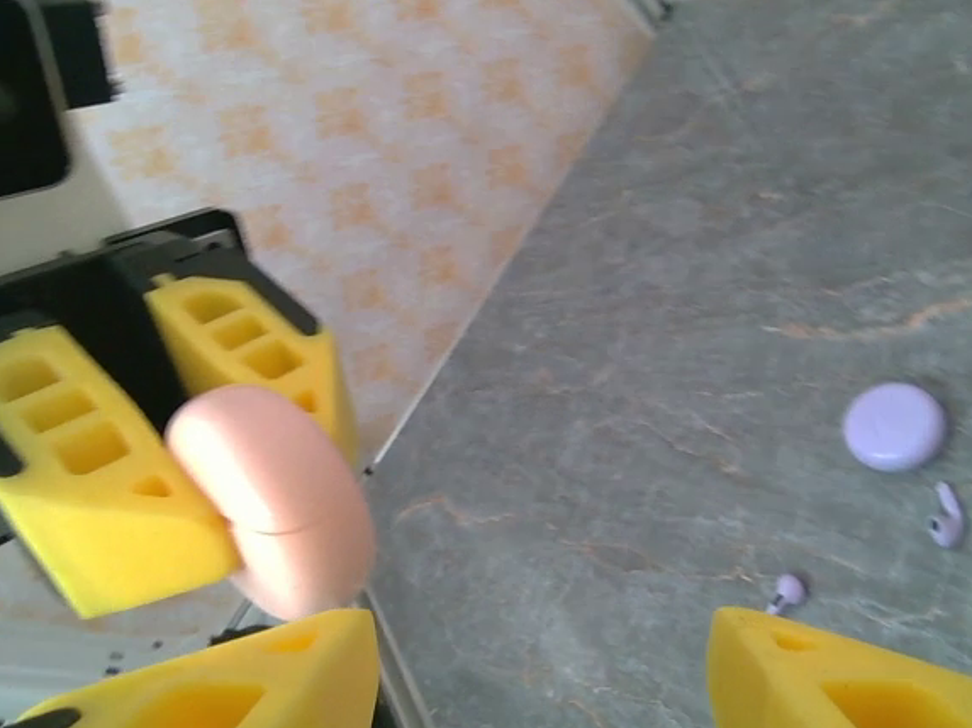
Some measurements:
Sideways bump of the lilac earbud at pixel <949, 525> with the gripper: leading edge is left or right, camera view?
Right.

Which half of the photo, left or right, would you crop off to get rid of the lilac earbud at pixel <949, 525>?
Right.

